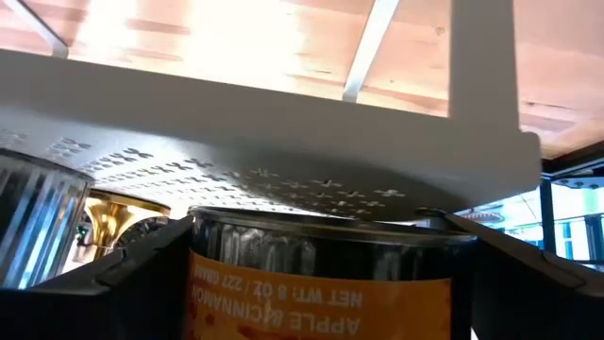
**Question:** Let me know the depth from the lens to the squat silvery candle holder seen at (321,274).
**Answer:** Roughly 0.059 m.

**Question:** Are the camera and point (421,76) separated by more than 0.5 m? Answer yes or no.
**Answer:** No.

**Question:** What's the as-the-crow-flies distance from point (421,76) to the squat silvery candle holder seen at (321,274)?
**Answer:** Roughly 0.246 m.

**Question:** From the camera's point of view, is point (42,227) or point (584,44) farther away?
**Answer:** Point (584,44).

